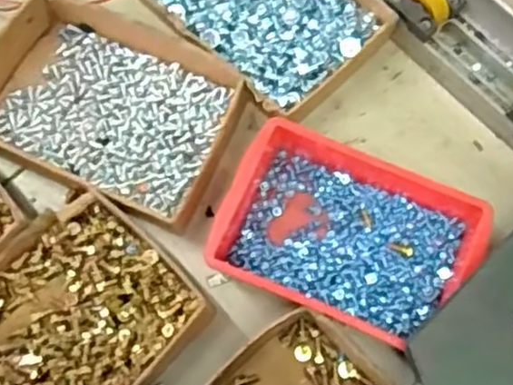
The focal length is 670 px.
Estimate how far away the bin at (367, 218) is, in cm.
55.2
